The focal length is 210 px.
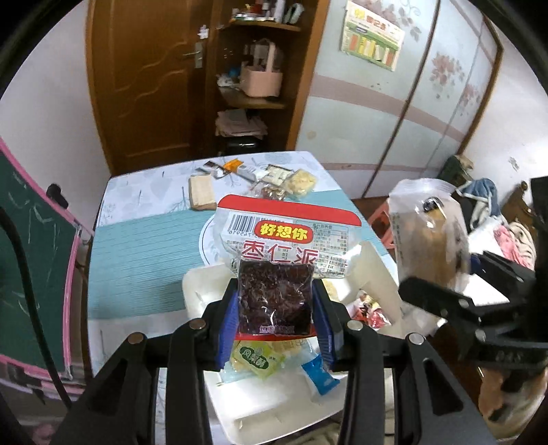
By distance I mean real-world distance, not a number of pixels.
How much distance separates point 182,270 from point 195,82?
1350 mm

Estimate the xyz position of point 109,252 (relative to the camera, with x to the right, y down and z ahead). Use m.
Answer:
(-0.342, 0.044, 0.345)

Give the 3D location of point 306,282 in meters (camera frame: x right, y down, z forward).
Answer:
(0.018, 0.026, 0.107)

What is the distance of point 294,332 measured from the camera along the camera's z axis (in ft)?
0.332

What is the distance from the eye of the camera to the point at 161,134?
1.298 meters

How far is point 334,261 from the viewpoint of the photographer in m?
0.111

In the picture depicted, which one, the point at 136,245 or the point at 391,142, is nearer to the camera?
the point at 136,245

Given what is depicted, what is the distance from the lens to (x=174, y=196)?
46.9cm

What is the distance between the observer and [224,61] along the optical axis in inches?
39.98

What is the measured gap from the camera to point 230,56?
3.264ft

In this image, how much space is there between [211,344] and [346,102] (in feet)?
3.868

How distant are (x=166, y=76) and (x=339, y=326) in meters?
1.564

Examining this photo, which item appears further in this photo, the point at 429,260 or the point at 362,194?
the point at 362,194

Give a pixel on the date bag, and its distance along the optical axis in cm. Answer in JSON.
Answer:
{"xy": [274, 250], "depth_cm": 11.0}

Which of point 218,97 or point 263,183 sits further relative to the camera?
point 218,97

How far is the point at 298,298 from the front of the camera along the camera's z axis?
10.4cm

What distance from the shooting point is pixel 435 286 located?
96 millimetres

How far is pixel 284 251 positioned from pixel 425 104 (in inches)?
65.87
